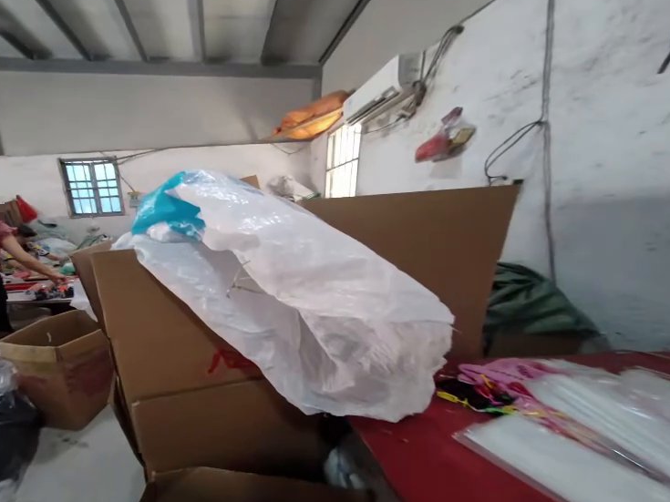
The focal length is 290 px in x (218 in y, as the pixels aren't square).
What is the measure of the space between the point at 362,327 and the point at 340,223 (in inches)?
16.77

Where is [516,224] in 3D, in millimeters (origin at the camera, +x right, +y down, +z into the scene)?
(789, -150, 1864)

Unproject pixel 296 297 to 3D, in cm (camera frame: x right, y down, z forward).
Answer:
(-3.4, 6.0, 28.9)

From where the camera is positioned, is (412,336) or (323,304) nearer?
(323,304)

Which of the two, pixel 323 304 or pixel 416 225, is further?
pixel 416 225

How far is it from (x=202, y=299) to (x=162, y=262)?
0.105m

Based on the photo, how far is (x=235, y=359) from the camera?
0.615 m

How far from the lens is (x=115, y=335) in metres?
0.438

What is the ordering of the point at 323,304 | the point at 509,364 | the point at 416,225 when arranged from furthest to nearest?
1. the point at 509,364
2. the point at 416,225
3. the point at 323,304

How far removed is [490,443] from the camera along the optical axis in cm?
61.7

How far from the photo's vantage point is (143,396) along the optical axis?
1.629ft

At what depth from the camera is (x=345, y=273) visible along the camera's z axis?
25.1 centimetres

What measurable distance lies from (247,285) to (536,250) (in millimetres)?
1766

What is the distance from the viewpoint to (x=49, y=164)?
106.53 inches

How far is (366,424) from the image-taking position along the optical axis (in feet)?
1.981

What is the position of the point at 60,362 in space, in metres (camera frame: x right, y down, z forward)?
(-0.966, 0.548, 0.748)

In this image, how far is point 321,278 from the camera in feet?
0.847

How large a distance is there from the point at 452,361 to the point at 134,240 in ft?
3.089

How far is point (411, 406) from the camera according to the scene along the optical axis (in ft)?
1.285

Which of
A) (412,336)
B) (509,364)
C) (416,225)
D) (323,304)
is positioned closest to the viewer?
(323,304)

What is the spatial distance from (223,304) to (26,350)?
109.6cm

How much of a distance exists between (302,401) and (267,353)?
13.0cm
